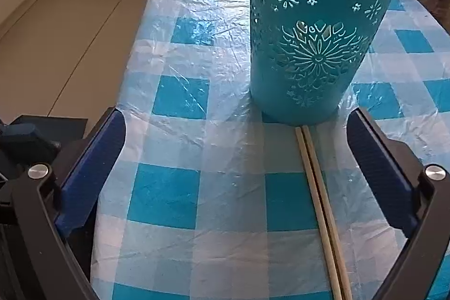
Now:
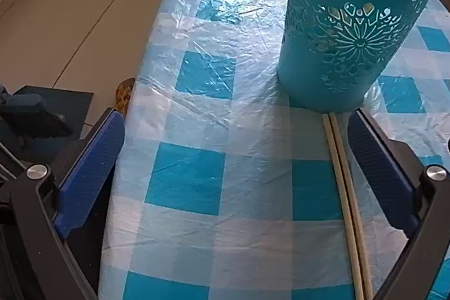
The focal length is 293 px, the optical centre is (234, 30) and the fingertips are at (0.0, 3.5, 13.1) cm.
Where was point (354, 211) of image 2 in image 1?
[329, 220]
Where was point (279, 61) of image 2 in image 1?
[250, 79]
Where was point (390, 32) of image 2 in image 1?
[348, 45]
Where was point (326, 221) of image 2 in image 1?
[301, 231]
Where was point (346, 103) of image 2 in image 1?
[317, 115]
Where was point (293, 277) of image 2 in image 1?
[270, 286]
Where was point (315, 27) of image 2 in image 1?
[274, 46]
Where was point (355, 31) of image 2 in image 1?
[311, 47]
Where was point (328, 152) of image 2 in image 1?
[302, 164]
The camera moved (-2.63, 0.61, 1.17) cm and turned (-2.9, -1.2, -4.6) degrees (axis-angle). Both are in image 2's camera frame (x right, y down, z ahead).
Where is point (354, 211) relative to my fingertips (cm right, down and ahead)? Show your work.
Same point in image 1: (329, 220)
Lens distortion: too large to triangulate
Depth: about 18.6 cm
Right of the camera: about 9.6 cm
Down from the camera: about 14.4 cm
Offset = (right, down, depth) - fingertips = (9.6, 14.4, 18.6) - (0.0, 3.5, 13.1) = (9.6, 10.9, 5.5) cm
Between the fingers? no
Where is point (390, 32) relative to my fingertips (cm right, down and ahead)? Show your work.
Same point in image 1: (348, 45)
Lens distortion: too large to triangulate
Depth: about 19.2 cm
Right of the camera: about 11.4 cm
Down from the camera: about 0.2 cm
Offset = (right, down, depth) - fingertips = (11.4, 0.2, 19.2) - (0.0, 3.5, 13.1) = (11.4, -3.3, 6.1) cm
Between the fingers? no
